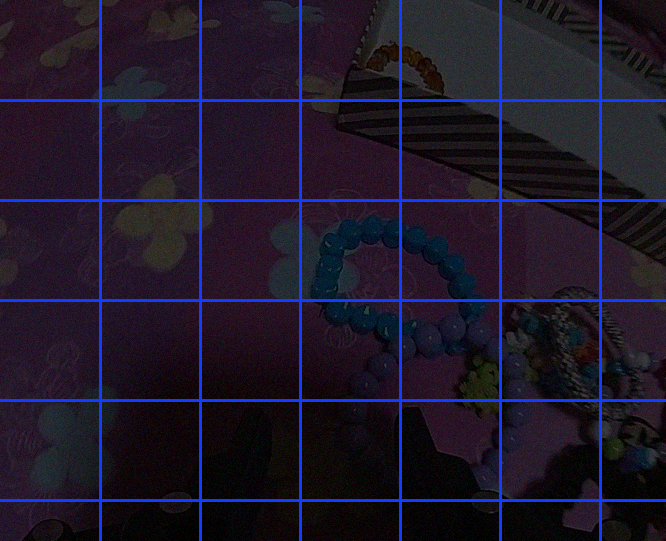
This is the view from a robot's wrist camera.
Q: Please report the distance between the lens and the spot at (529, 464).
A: Close to 141 millimetres.
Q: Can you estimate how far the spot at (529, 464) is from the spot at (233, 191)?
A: I get 160 millimetres.
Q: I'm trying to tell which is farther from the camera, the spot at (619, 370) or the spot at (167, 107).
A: I'd go with the spot at (167, 107).
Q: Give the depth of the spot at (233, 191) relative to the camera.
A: It's about 175 millimetres away.
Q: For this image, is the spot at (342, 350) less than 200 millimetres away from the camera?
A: yes
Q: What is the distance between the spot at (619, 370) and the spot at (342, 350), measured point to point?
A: I'd say 125 millimetres.
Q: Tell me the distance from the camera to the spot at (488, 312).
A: The depth is 170 millimetres.
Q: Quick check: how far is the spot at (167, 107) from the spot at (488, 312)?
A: Approximately 176 millimetres.
